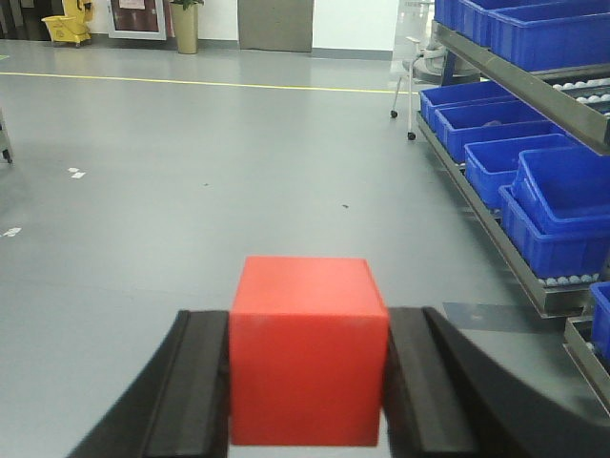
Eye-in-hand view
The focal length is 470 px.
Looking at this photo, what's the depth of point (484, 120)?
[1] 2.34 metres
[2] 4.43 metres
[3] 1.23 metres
1
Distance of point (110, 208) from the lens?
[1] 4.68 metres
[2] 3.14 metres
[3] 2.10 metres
3
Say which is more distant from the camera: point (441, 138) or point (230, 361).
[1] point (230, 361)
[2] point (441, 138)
2
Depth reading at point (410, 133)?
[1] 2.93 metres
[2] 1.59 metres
1
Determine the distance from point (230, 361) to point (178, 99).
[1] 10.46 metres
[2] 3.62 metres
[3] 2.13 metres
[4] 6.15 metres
2
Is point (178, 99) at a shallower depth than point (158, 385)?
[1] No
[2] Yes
1
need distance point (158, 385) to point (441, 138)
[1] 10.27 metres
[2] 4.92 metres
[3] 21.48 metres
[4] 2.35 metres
4
